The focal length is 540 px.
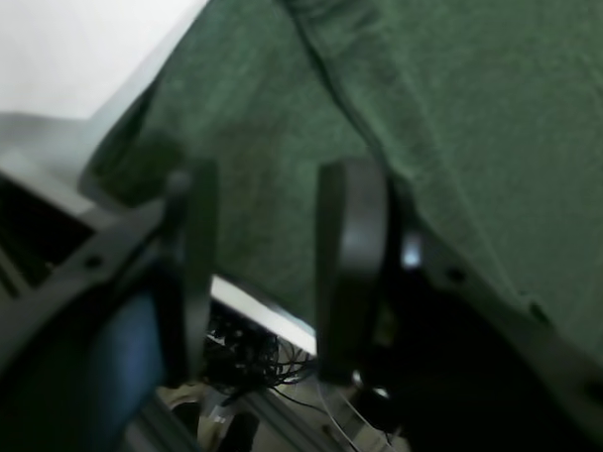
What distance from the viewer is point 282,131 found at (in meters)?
0.187

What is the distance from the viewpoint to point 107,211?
0.510 ft

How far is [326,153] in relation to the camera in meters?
0.203

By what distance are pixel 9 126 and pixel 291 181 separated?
0.317 feet

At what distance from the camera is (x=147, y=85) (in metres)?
0.151

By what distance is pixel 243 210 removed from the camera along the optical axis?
0.620 feet

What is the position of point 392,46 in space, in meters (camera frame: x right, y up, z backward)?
(0.035, 0.071, -0.209)

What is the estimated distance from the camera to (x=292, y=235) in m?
0.207

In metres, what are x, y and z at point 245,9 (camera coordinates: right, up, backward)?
(-0.017, 0.067, -0.162)

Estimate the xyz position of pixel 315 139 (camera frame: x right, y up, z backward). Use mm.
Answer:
(5, 32, -198)

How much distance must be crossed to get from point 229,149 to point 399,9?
0.090 m

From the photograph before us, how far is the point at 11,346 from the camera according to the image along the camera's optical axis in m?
0.065

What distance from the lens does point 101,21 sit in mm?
135

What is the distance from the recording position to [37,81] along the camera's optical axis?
0.427 feet

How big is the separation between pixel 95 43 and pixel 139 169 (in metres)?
0.038
